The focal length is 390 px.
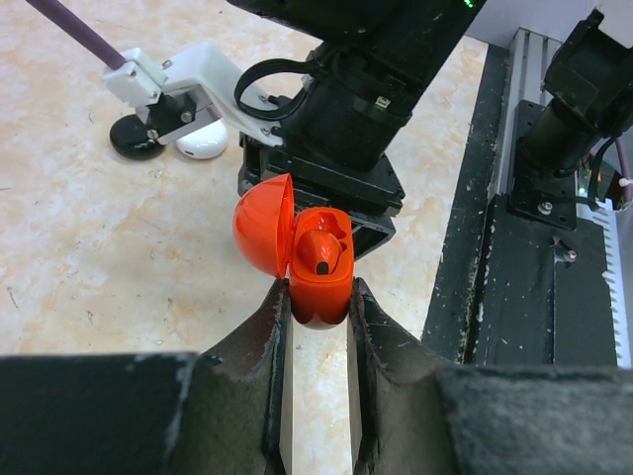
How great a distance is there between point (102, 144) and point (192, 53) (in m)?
0.212

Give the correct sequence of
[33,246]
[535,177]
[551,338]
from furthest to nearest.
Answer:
[535,177] → [551,338] → [33,246]

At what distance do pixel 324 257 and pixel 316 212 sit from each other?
2.6cm

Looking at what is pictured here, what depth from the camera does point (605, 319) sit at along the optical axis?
330 mm

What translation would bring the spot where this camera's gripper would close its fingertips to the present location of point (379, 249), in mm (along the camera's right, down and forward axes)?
(50, -9, 192)

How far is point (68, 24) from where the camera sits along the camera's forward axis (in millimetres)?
144

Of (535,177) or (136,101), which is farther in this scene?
(535,177)

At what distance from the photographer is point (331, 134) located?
206 millimetres

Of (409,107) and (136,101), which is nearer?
(136,101)

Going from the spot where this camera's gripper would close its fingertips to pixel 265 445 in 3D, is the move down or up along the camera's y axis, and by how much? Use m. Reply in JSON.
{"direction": "down", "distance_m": 0.019}

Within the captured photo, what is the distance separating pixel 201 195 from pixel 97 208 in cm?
8.4

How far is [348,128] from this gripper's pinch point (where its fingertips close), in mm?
94

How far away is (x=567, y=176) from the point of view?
0.417 m

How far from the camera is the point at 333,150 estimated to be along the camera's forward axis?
0.692 feet

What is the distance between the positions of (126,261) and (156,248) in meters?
0.024

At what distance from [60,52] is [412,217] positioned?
419 millimetres

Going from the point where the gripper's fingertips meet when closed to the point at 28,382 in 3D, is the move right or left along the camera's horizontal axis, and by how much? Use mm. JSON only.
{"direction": "left", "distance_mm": 27}

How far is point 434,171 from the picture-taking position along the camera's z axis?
1.339 ft

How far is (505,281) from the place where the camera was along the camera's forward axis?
33.9 cm

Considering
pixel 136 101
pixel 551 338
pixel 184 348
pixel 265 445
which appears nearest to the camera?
pixel 265 445

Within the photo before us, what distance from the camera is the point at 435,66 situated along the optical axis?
0.187m

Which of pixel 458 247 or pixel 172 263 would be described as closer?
pixel 172 263

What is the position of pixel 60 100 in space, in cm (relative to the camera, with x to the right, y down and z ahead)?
(-26.0, -13.7, 38.0)

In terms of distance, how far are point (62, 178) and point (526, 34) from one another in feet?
2.232

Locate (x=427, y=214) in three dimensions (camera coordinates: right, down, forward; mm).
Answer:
(102, -23, 372)

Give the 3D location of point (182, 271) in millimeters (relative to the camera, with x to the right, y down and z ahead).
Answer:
(-108, 26, 301)

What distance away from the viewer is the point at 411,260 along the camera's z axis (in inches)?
13.36
